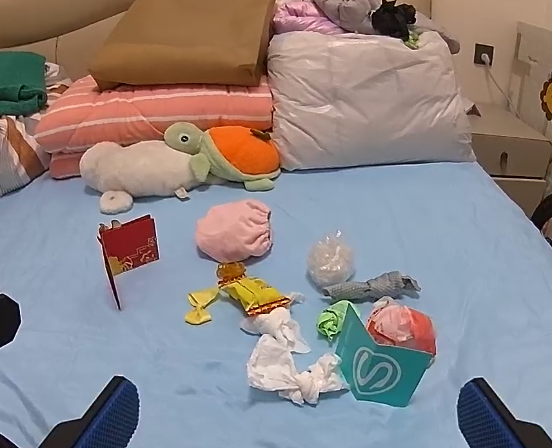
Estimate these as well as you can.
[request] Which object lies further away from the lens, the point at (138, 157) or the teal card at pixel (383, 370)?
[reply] the point at (138, 157)
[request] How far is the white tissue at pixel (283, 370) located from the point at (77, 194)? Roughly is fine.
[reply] 70 centimeters
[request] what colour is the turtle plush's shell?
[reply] The turtle's shell is orange.
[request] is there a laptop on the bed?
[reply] No, no laptop there.
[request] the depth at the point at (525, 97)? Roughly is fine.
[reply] 133 centimeters
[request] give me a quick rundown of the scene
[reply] A bed with a light blue sheet has crumpled wads, wrappers and a couple of folded cards scattered on it. Pillows, cushions and plush toys are piled at the head end. A bedside cabinet stands on the right, near a wall socket with a plug in it.
